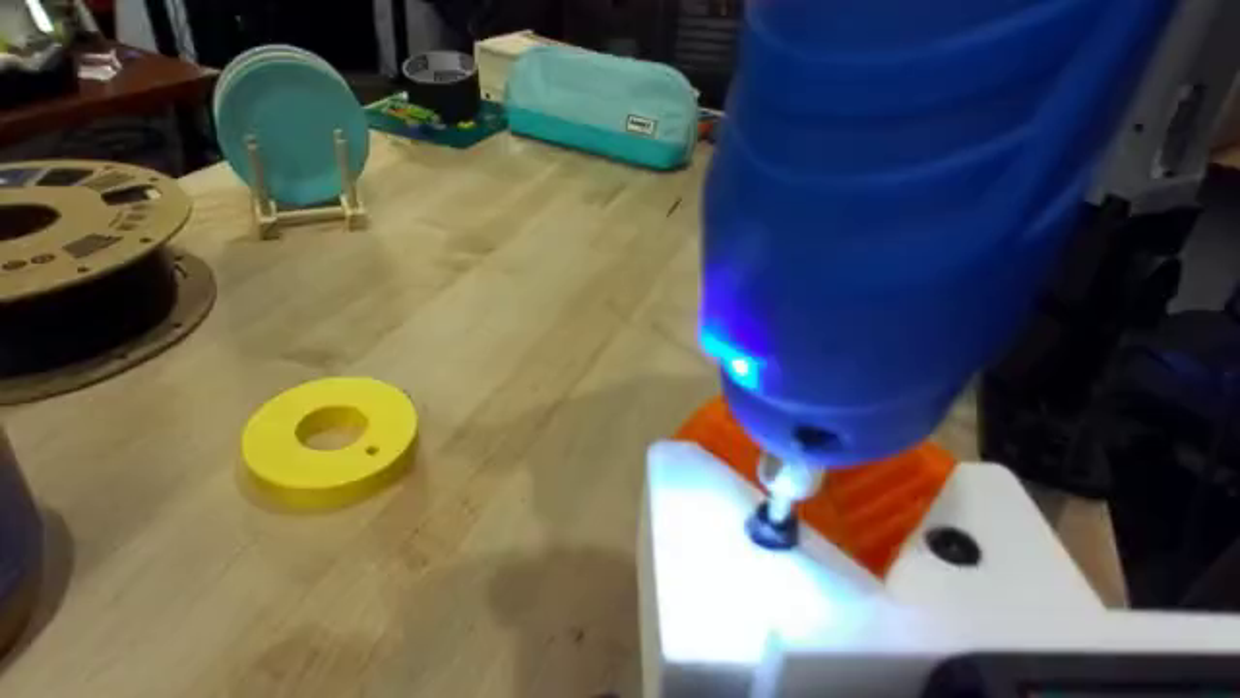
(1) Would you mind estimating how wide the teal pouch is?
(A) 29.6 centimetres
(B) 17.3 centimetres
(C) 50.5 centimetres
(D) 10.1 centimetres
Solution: (D)
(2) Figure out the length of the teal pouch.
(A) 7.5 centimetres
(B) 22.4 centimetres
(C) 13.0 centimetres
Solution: (B)
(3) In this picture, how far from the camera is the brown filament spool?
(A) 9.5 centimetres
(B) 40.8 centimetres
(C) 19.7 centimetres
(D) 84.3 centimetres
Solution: (B)
